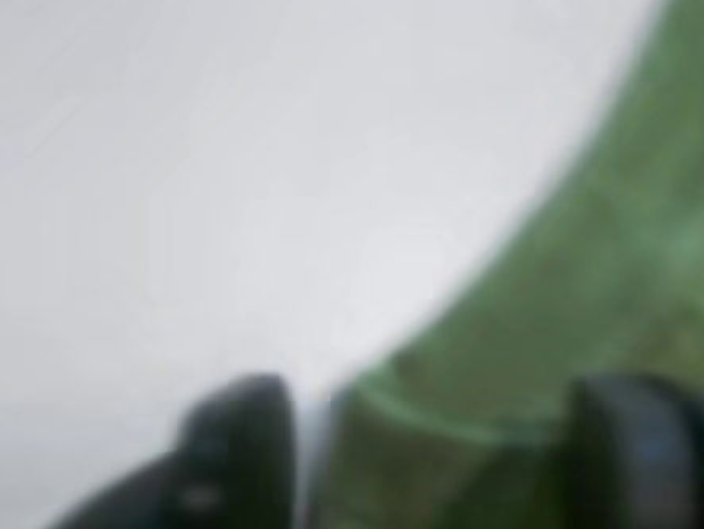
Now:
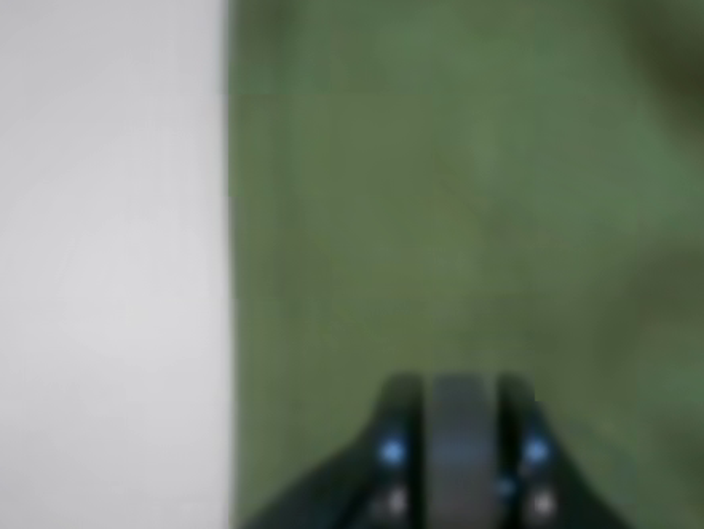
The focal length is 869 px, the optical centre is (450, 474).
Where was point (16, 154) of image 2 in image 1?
out of view
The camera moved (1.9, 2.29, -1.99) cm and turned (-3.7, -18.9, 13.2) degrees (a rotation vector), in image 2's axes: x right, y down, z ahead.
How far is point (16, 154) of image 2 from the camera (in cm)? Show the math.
In image 1: out of view, so can't triangulate
Depth by eye ~ 15.2 cm
